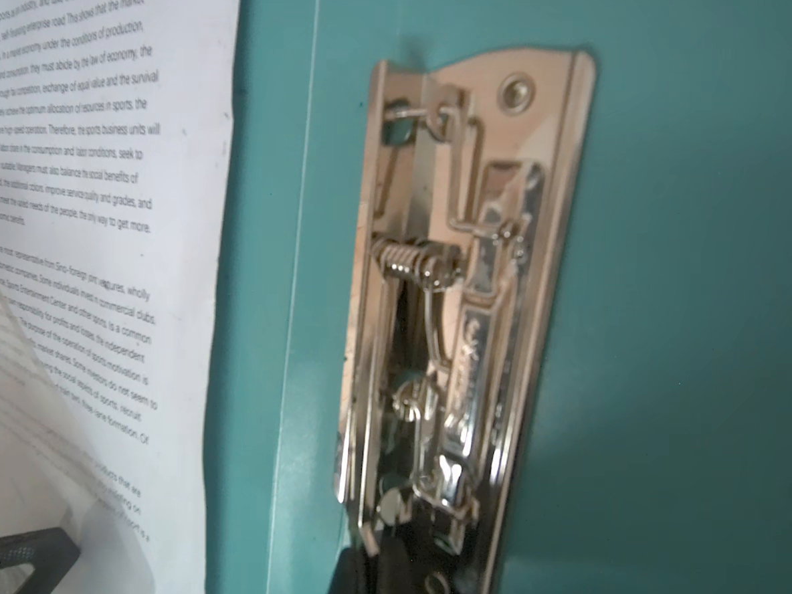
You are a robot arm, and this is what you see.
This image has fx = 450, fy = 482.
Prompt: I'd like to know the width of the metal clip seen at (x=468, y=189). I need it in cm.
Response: 3.4 centimetres

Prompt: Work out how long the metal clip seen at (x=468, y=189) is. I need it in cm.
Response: 8.2 centimetres

